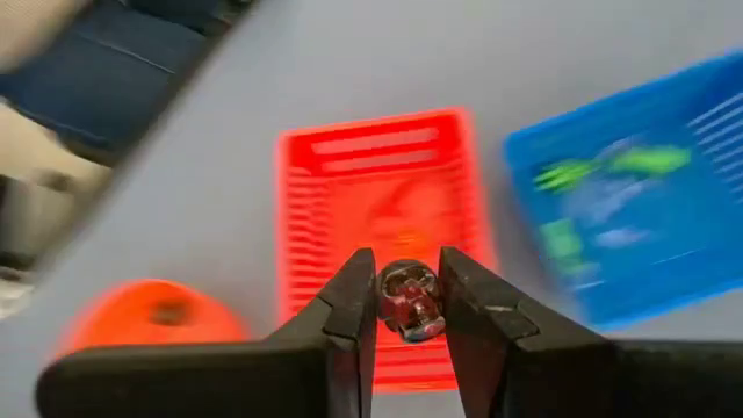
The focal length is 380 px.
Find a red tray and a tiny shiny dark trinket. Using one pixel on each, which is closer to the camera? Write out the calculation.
Red tray: pixel (377, 209), depth ≈ 27.1 cm
Tiny shiny dark trinket: pixel (405, 298), depth ≈ 9.6 cm
Comparison: 9.6 < 27.1
Closer to the camera: tiny shiny dark trinket
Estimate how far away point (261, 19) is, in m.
0.33
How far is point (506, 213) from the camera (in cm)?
26.0
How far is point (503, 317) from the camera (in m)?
0.07
